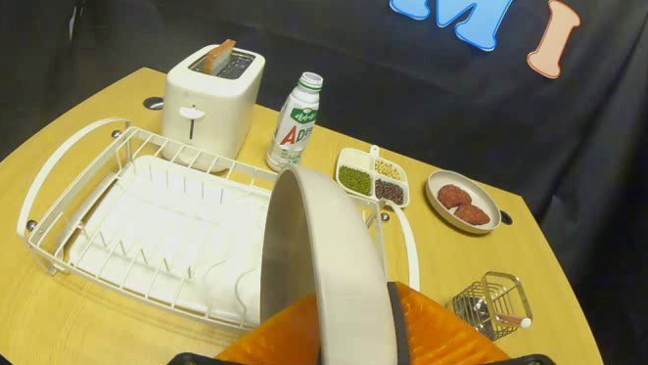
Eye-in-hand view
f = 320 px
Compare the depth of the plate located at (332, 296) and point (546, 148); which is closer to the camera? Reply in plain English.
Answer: Closer: the plate located at (332, 296)
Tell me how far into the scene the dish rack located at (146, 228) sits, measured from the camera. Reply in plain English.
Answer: The camera is 36.4 centimetres from the dish rack located at (146, 228).
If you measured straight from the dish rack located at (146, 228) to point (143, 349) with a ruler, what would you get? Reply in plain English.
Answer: Approximately 17.8 centimetres.
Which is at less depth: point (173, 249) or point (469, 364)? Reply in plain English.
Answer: It looks like point (469, 364) is nearer.
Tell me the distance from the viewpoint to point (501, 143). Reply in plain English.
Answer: Roughly 95.8 centimetres.
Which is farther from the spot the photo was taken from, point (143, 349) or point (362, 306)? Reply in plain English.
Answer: Point (143, 349).
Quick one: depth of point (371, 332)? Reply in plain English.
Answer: The depth is 8.8 centimetres.
